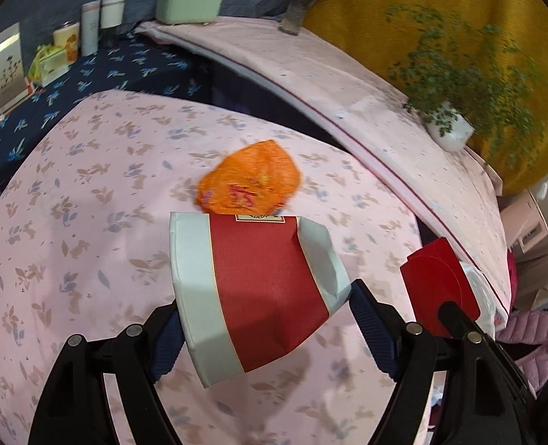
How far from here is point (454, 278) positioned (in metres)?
0.14

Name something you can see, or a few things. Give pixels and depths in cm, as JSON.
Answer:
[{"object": "crushed red-and-white paper cup", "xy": [257, 287], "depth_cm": 10.5}, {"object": "pink floral tablecloth", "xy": [84, 239], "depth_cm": 18.4}]

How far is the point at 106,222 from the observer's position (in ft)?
0.66

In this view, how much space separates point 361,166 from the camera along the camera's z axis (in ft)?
1.29

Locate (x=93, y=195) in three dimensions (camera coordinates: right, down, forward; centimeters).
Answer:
(-21.2, -3.1, 21.2)

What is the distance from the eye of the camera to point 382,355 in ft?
0.24

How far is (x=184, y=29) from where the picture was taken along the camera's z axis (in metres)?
0.45

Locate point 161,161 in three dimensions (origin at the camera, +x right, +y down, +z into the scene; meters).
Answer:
(-0.142, -0.077, 0.262)

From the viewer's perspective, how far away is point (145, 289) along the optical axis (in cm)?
18.6

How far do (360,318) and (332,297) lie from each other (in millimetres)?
18

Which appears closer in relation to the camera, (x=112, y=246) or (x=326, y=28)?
(x=112, y=246)

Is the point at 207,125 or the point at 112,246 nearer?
the point at 112,246

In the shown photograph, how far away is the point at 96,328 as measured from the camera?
5.85 inches

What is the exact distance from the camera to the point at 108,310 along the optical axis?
16.2 centimetres

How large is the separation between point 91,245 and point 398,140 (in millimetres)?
580

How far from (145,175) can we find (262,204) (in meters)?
0.15

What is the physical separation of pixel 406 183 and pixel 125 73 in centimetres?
67.0

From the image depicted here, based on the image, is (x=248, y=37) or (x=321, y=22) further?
(x=321, y=22)
